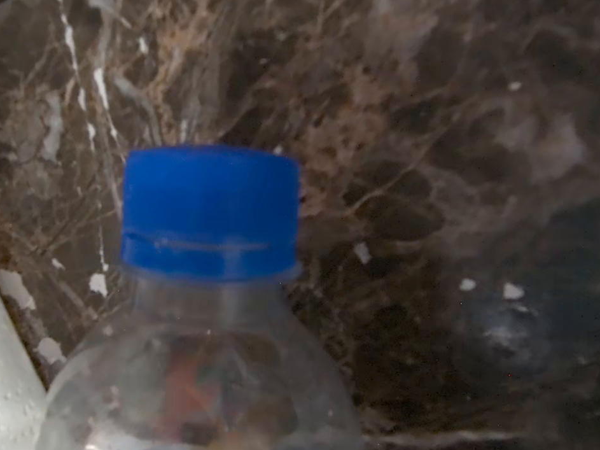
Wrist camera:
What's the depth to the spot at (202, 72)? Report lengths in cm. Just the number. 9.5
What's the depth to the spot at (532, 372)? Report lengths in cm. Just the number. 10.1
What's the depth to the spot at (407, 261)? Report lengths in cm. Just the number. 9.9
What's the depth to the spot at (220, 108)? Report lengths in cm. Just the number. 9.6
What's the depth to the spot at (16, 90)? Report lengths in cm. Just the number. 9.8
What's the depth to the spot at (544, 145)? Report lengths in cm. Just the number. 9.3
